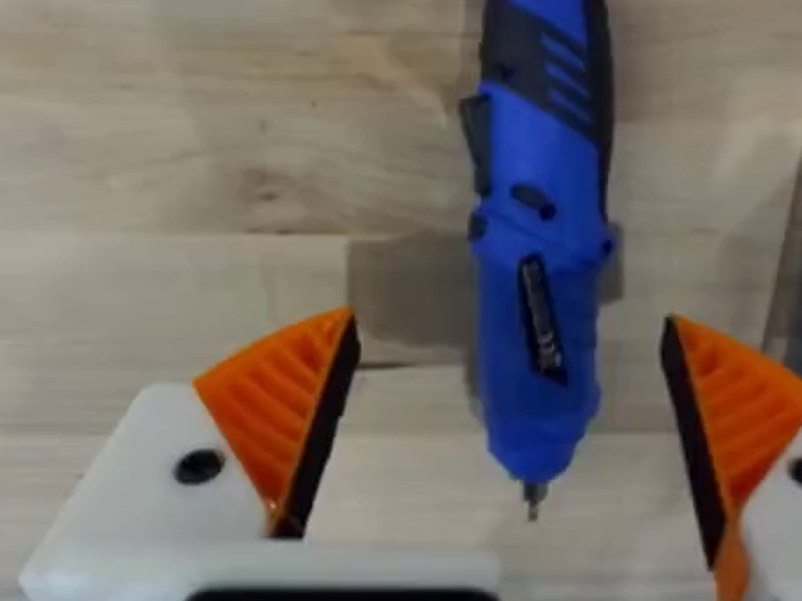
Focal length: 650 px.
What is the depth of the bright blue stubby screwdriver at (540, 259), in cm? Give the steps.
Real span ~ 4.8 cm
Edge pixels: (476, 259), (607, 259)
Span in pixels = 607 - 476 = 131 px
Depth = focal length * real span / span in pixels = 650 * 4.8 / 131 = 23.8 cm
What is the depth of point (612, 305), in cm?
27.9
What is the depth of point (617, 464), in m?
0.300
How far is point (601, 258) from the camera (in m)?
0.239
